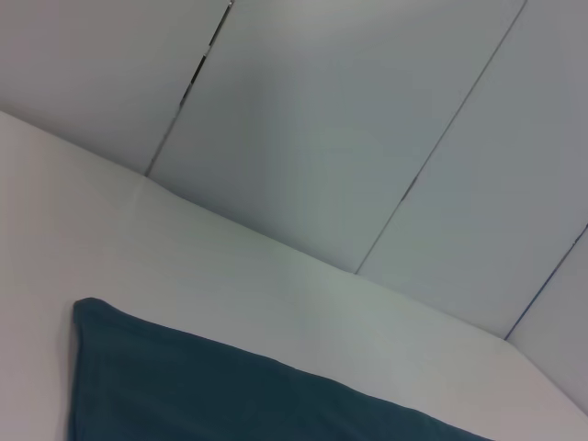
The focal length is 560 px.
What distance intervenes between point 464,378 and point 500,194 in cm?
37.3

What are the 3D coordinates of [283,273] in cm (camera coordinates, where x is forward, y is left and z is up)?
(78.8, 0.6, -6.9)

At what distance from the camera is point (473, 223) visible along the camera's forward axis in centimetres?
101.9

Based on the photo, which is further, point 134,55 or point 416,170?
point 416,170

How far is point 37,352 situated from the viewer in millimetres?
373

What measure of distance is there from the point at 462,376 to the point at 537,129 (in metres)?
0.457

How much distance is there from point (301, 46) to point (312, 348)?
451 millimetres

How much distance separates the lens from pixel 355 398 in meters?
0.552

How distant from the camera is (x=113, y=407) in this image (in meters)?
0.359

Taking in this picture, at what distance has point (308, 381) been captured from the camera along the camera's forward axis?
1.744ft

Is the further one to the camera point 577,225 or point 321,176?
point 577,225

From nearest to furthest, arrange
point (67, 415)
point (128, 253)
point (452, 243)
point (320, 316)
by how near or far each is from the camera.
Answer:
1. point (67, 415)
2. point (128, 253)
3. point (320, 316)
4. point (452, 243)

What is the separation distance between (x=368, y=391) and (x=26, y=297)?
1.129 feet

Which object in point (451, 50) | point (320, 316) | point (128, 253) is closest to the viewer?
point (128, 253)

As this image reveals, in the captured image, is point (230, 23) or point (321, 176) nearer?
point (230, 23)

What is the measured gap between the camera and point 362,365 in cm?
64.1

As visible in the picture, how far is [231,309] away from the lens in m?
0.589

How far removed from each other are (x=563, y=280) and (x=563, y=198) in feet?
0.540

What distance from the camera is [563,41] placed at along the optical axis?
92.4 centimetres

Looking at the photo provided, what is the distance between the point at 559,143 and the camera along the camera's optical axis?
100.0 centimetres

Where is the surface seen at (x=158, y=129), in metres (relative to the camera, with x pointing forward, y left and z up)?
(0.824, 0.190, 0.140)

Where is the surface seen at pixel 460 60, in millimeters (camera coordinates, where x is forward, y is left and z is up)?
(890, -272, 259)

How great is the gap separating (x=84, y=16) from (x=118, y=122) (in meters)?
0.145
